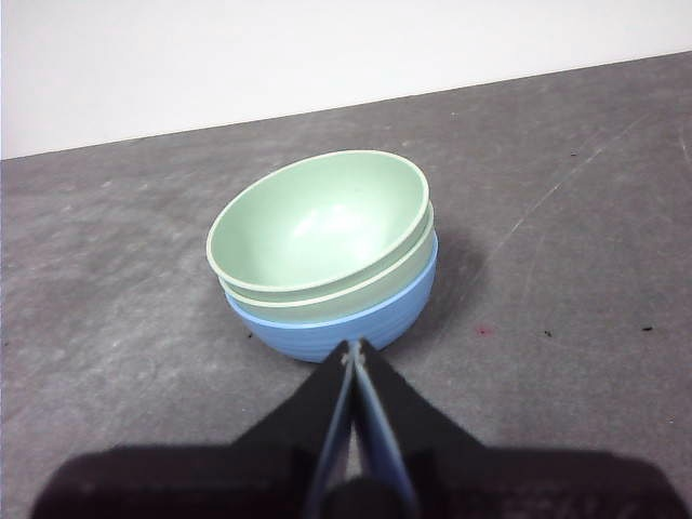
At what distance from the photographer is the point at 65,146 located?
898 mm

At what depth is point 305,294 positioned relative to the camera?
9.54 inches

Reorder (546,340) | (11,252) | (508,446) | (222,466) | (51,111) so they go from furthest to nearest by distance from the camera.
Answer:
(51,111), (11,252), (546,340), (508,446), (222,466)

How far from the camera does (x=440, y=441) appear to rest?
0.265 feet

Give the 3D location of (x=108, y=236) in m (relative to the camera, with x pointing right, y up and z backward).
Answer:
(-0.271, 0.024, -0.540)

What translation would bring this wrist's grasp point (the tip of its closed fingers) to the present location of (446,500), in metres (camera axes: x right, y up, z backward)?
(0.010, 0.000, 0.081)

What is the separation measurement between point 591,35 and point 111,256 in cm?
65.4

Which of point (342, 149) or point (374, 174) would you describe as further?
point (342, 149)

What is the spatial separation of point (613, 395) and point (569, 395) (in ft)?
0.068

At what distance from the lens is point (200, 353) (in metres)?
0.340

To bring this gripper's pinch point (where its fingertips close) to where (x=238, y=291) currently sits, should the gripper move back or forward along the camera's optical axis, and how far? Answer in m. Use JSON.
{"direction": "forward", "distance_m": 0.128}

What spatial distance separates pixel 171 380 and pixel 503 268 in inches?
9.46

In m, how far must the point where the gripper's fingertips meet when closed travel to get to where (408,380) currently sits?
0.158

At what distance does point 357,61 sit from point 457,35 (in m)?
0.147

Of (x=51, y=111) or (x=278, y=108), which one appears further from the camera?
(x=51, y=111)

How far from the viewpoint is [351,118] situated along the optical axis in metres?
0.712

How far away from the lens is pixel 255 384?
0.305m

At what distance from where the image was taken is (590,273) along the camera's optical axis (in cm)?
32.5

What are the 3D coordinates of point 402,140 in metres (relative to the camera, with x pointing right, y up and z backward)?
(0.059, 0.144, -0.597)

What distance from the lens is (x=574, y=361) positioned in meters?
0.269

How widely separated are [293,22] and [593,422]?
66.3cm

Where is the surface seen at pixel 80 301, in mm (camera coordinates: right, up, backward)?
(-242, -38, -432)

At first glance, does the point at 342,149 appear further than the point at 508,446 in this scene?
Yes

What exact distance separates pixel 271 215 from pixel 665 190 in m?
0.307

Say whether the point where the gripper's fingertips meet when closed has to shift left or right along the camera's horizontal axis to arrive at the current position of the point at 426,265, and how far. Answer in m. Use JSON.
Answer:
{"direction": "right", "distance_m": 0.040}

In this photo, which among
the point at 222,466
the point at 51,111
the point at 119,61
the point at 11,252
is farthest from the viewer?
the point at 51,111

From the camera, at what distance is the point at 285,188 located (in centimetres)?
34.6
